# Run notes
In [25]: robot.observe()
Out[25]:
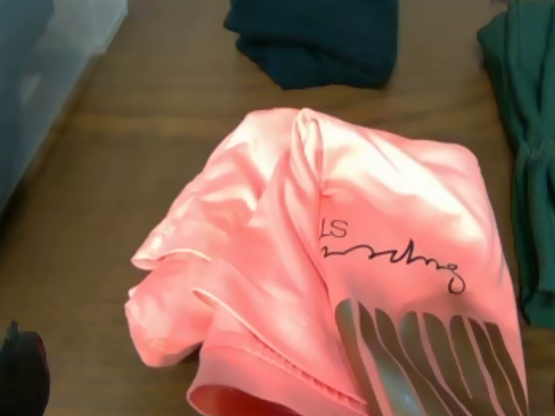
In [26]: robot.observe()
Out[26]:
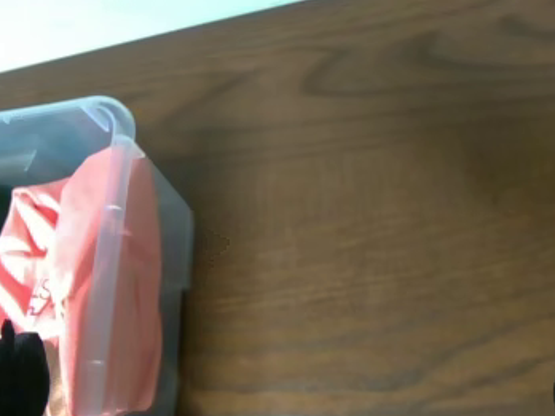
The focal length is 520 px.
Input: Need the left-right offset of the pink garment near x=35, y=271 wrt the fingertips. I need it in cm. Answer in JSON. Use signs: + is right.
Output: {"right_cm": -16.1}
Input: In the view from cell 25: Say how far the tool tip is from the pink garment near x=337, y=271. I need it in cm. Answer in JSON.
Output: {"result_cm": 7.4}
